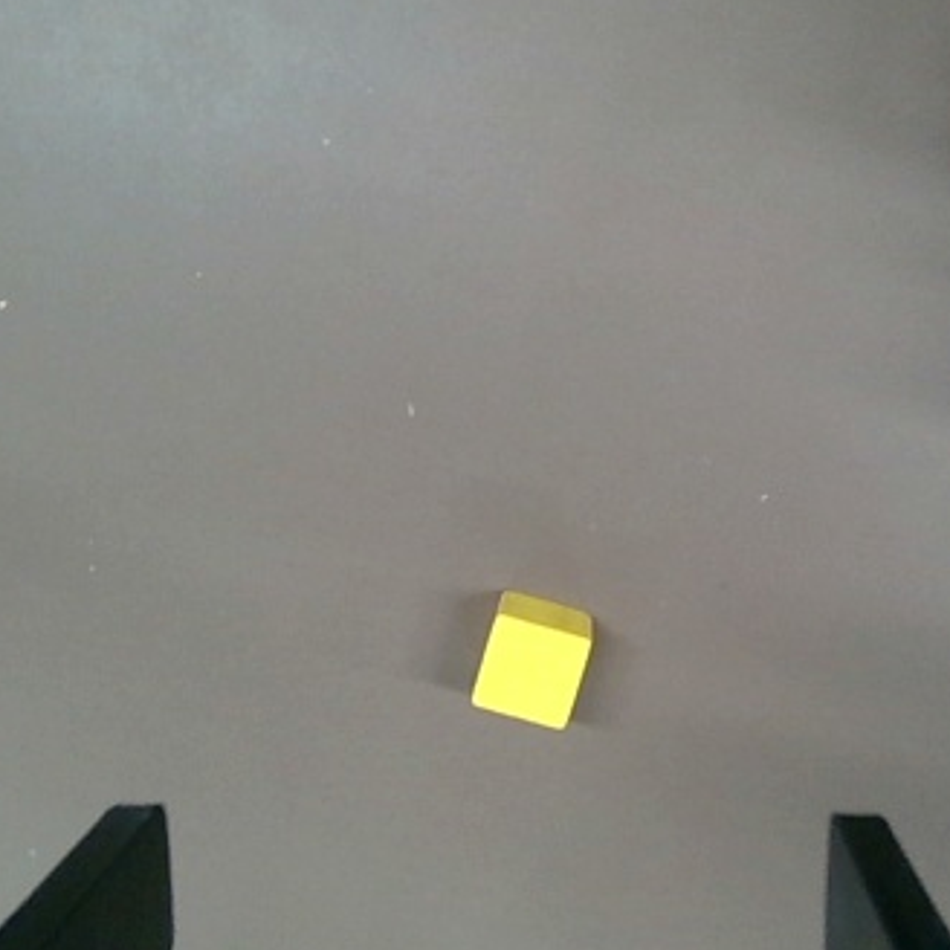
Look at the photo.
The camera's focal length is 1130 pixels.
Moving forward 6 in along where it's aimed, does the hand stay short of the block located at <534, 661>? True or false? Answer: True.
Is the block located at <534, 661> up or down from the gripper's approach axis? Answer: Down.
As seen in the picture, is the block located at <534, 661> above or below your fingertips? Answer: Above.
